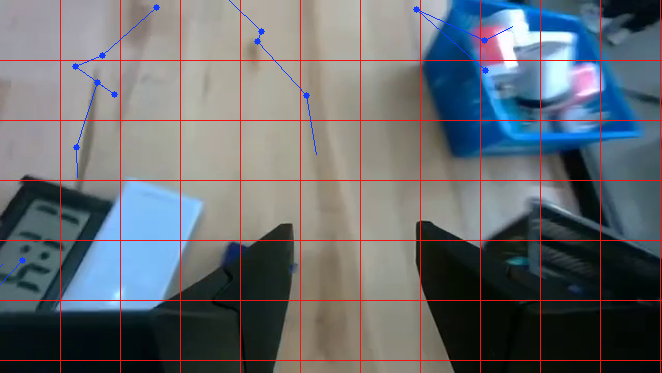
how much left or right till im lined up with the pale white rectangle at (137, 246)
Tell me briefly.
About 94 mm to the left.
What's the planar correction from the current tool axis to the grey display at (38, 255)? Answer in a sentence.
The move is 128 mm to the left and 18 mm down.
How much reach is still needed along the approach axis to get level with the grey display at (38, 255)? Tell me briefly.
Around 21 mm forward.
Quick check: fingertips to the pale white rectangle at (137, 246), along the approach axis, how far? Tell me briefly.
Close to 32 mm.
